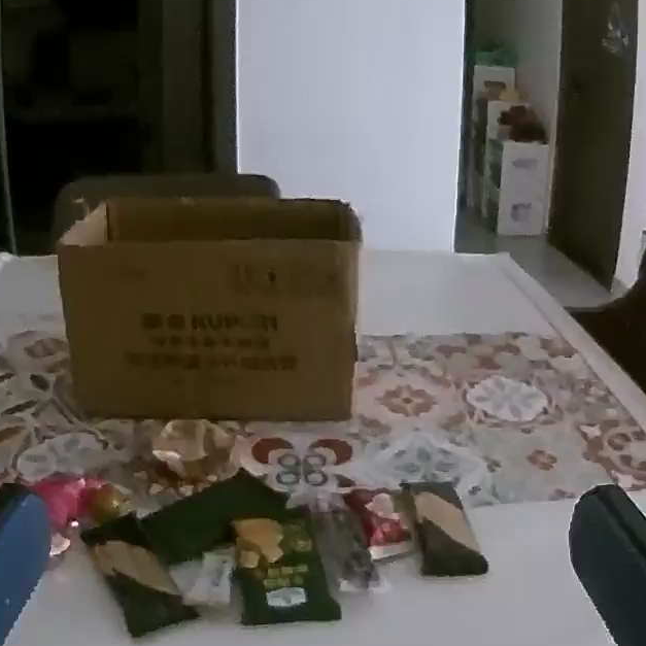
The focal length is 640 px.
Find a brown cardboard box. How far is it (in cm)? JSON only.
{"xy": [200, 307], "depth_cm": 46.6}
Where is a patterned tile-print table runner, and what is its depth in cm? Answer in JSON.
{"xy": [504, 414], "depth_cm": 51.8}
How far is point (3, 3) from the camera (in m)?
1.594
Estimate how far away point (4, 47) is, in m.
1.643
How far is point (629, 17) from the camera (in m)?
2.569
